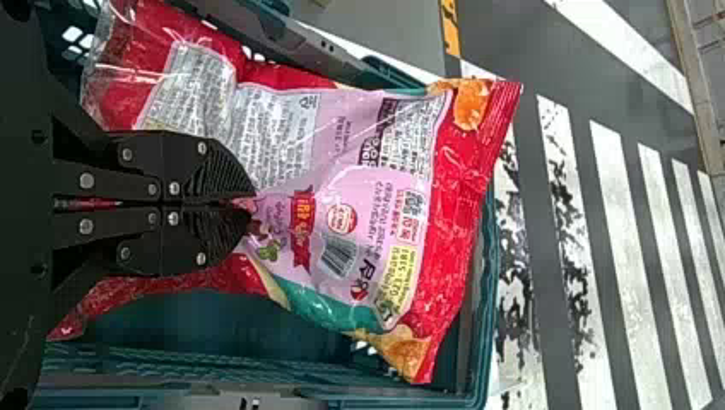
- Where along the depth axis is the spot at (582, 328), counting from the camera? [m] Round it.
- 2.11 m
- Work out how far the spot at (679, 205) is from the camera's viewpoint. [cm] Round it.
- 367 cm
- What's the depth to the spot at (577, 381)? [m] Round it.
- 1.99 m
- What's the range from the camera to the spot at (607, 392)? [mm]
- 2161 mm
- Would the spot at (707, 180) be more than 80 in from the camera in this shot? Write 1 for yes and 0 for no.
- 1
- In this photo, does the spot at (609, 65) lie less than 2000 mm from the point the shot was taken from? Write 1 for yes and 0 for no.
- 0
